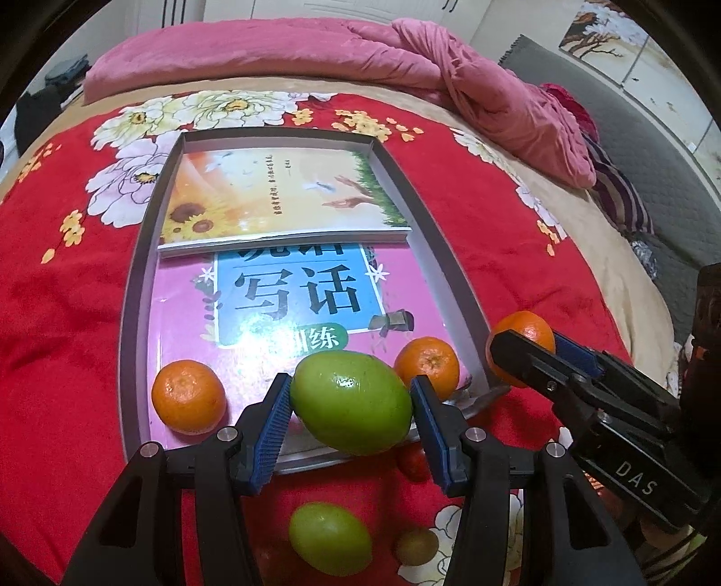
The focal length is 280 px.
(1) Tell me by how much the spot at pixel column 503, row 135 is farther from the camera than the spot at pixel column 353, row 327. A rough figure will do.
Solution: 31 centimeters
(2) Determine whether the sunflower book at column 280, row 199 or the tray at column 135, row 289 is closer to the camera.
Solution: the tray
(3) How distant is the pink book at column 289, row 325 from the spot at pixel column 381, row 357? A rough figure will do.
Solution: 6 centimeters
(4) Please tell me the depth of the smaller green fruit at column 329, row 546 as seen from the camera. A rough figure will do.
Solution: 10 centimeters
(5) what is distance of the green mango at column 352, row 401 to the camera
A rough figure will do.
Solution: 10 centimeters
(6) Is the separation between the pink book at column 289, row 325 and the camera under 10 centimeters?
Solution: no
